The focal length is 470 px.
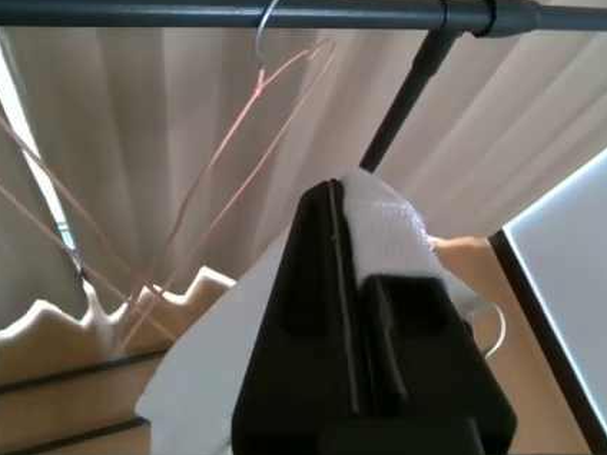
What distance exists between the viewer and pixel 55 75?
2.105 feet

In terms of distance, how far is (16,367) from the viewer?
1.259m

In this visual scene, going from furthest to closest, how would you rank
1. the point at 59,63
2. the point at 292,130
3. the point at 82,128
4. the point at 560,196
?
the point at 560,196, the point at 292,130, the point at 82,128, the point at 59,63

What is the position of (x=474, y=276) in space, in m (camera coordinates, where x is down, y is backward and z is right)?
(0.186, -1.764, 0.646)

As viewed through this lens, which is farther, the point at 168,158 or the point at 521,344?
the point at 521,344

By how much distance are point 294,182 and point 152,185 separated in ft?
1.153

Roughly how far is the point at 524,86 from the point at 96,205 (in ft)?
2.969

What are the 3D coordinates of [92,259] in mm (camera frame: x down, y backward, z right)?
(73, -1068, -480)

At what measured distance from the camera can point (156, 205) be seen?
99.3 centimetres

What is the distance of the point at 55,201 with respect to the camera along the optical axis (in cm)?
86.6

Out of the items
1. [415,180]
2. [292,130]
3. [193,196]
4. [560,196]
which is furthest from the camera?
[560,196]

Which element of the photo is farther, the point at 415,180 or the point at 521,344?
the point at 521,344

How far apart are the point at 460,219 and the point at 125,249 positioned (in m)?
1.076

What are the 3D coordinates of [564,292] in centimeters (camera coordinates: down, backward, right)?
(22.1, -157.4, 88.7)

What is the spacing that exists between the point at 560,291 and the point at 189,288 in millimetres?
1240

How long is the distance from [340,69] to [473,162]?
560 millimetres

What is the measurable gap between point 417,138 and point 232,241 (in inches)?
21.91

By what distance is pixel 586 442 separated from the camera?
60.29 inches

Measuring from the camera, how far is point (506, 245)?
1.800 meters

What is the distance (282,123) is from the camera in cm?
83.9

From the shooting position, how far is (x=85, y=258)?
1048 millimetres

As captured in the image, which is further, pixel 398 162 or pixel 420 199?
pixel 420 199

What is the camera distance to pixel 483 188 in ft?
4.584
